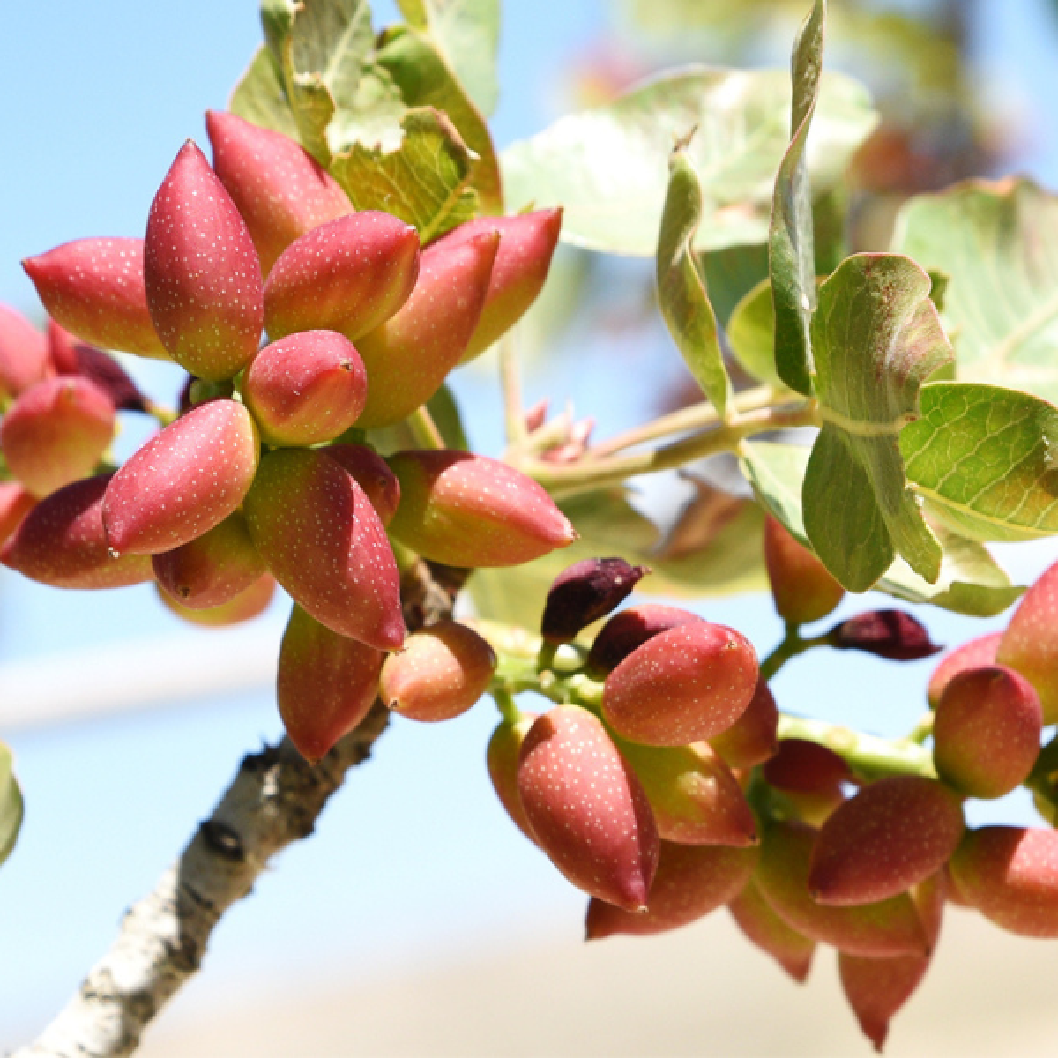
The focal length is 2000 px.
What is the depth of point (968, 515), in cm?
20.7
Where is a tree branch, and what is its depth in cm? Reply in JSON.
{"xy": [217, 871], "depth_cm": 23.6}
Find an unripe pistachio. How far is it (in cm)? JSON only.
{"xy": [201, 272], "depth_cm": 18.9}
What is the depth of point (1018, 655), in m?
0.217
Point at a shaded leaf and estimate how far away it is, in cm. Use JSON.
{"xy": [720, 152], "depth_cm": 27.2}
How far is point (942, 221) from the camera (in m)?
0.286
